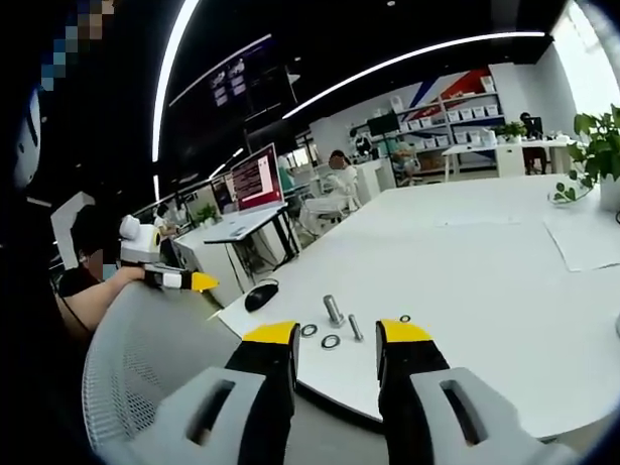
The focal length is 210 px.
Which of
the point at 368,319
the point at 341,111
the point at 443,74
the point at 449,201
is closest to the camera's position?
the point at 368,319

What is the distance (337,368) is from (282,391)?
275mm

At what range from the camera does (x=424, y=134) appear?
4.349m

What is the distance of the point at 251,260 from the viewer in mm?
2766

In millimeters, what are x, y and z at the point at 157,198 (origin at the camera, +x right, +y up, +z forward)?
(-3590, 765, 4021)

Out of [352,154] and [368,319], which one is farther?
[352,154]

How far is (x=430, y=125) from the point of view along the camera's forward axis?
4.123 meters

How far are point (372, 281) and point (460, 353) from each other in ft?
0.903

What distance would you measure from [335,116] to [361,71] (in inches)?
66.54

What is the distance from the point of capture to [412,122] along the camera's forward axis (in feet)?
14.562

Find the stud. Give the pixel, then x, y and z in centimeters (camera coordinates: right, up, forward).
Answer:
(334, 310), at (4.2, -14.1, 36.8)

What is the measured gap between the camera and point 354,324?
0.312 meters

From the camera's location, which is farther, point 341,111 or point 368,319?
point 341,111

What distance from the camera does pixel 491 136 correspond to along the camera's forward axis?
6.426ft

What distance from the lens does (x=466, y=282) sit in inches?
12.97

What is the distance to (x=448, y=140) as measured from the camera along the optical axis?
156.04 inches

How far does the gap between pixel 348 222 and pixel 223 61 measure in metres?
0.962

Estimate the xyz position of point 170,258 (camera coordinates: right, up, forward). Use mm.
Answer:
(-2497, -474, 3208)
